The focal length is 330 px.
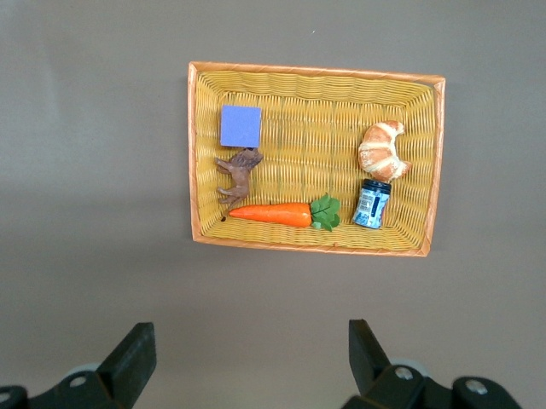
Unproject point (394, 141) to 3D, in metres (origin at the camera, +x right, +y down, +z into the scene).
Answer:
(0.205, -0.110, 0.563)

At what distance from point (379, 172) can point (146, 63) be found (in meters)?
0.43

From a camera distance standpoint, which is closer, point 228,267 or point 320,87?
point 320,87

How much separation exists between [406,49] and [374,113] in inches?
4.65

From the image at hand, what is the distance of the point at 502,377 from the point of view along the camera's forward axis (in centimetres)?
63.9

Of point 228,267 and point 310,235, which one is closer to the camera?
point 310,235

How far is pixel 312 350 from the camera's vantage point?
0.63 meters

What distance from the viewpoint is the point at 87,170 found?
58.8 cm

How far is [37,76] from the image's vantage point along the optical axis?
0.56 metres

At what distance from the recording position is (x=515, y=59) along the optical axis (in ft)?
1.80

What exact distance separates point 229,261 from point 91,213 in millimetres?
266

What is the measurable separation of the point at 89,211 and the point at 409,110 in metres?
0.59

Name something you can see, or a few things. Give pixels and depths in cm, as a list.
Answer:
- orange tray [311, 74]: 49.3 cm

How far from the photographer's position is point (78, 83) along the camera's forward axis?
0.56m

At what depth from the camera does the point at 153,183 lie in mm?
590

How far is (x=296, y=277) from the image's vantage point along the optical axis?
612 mm

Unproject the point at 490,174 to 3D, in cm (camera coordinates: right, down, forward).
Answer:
(38.2, -5.6, 58.1)

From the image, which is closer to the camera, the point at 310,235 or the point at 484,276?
the point at 310,235
